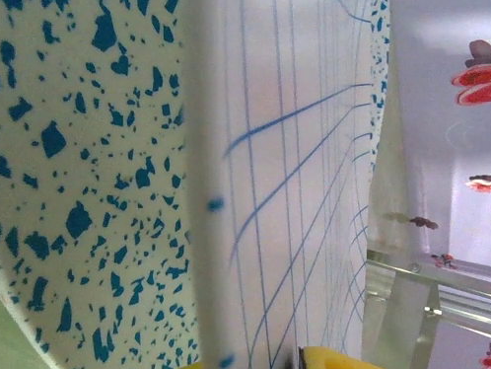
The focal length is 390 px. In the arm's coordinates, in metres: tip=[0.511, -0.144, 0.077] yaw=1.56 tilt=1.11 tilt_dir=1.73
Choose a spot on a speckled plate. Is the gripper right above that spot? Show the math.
Speckled plate: at (74, 181)
Spot straight below the gripper: (140, 292)
Offset right in the picture ≈ -0.015 m
Offset up in the picture ≈ 0.038 m
Picture right, in the arm's axes = (cos(yaw), sin(yaw)) = (cos(1.56), sin(1.56)) = (0.011, 1.000)
Picture up, in the arm's axes = (-sin(yaw), cos(yaw)) = (-1.000, 0.011)
Move = offset right × picture right + offset up × picture up = -0.015 × (0.011, 1.000) + 0.038 × (-1.000, 0.011) = (-0.038, -0.015) m
Goal = tip + move = (0.511, -0.144) + (-0.038, -0.015) = (0.473, -0.159) m
Length of the move = √((-0.038)² + (-0.015)²) = 0.041 m
Lined up (within 0.02 m)? 0.041 ≥ 0.02, so no
